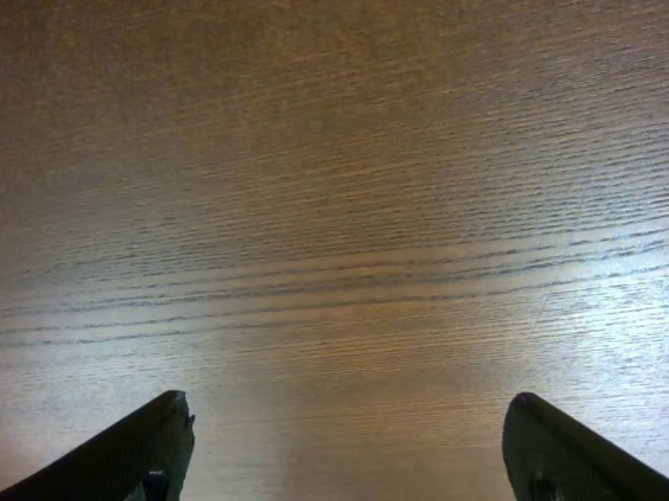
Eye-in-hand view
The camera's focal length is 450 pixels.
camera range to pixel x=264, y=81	0.177 metres
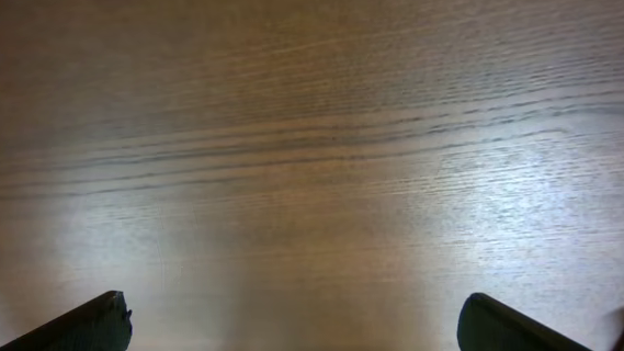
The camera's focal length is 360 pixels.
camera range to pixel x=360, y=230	0.241 metres
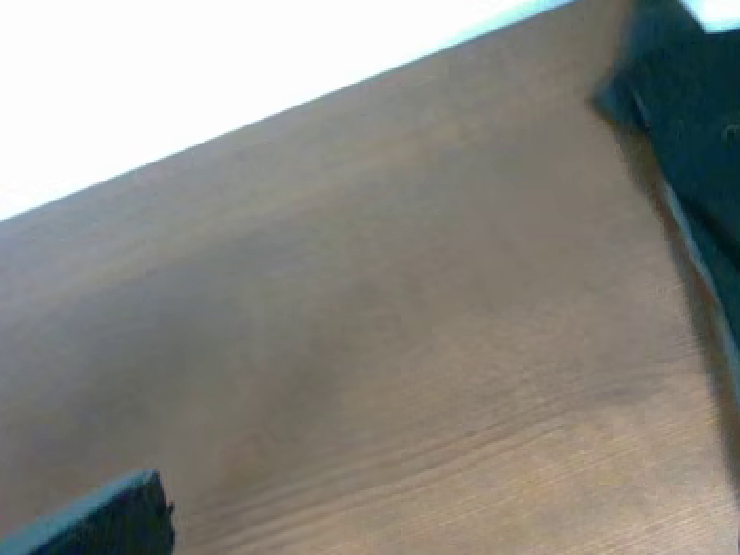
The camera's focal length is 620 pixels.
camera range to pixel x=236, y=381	0.482 metres
